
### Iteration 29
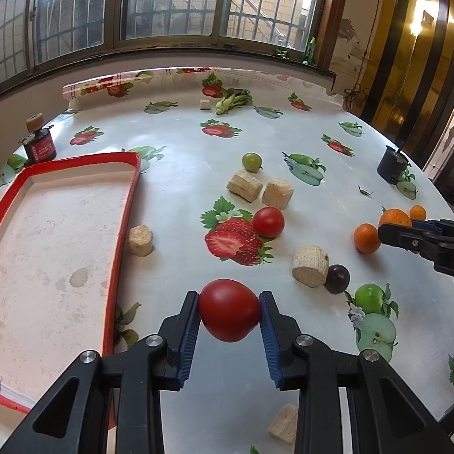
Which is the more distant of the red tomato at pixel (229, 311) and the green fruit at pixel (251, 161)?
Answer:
green fruit

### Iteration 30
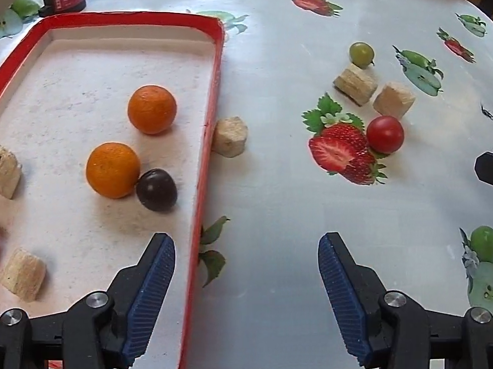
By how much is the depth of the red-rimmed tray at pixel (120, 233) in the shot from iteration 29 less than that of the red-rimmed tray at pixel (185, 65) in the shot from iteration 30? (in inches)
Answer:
3.7
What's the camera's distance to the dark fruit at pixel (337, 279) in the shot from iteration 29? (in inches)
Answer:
7.4
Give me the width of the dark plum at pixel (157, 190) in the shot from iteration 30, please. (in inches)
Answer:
1.1
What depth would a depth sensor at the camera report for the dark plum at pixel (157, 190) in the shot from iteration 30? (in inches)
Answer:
6.8
